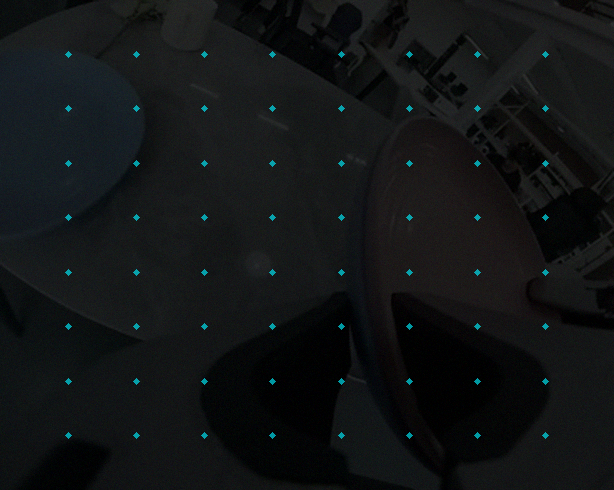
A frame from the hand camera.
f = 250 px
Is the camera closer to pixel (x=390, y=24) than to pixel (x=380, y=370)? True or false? False
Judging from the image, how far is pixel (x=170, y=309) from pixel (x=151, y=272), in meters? 0.037 metres
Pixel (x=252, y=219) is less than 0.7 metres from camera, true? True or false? True
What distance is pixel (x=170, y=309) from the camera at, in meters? 0.227 metres
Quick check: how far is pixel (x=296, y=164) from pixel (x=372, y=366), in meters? 0.348 metres
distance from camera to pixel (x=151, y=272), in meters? 0.230 metres
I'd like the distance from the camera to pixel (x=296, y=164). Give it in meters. 0.392 metres
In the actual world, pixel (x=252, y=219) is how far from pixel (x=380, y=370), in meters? 0.244 metres
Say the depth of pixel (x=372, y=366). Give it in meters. 0.091 metres
